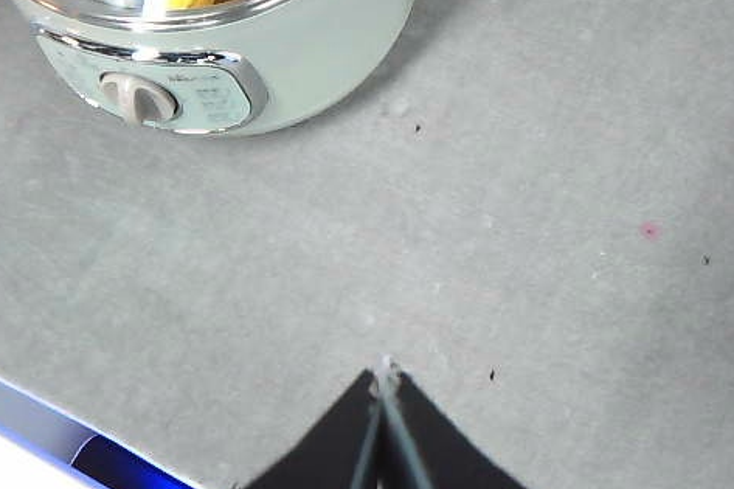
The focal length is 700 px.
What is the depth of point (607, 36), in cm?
47.3
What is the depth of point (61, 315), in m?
0.43
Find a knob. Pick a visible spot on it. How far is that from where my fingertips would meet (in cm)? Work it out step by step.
Where the fingertips would meet: pixel (388, 385), depth ~ 13.4 cm
Knob: pixel (140, 101), depth ~ 37.2 cm
Ahead = object depth - fingertip depth = 37.2 - 13.4 = 23.8 cm
Right of the fingertips ~ -13.2 cm
Down from the fingertips ~ -10.5 cm
Total distance = sqrt(ahead**2 + right**2 + down**2) = sqrt(23.8**2 + (-13.2)**2 + (-10.5)**2) = 29.2 cm
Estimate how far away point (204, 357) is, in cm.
42.3
